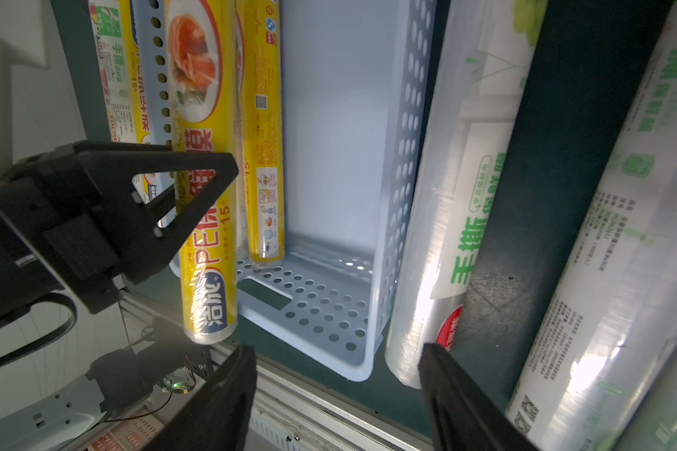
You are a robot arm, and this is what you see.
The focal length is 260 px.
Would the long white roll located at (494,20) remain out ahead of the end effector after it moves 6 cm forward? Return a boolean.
true
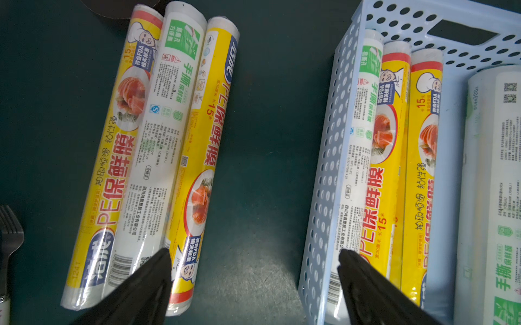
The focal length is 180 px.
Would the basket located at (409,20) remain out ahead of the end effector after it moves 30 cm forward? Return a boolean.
false
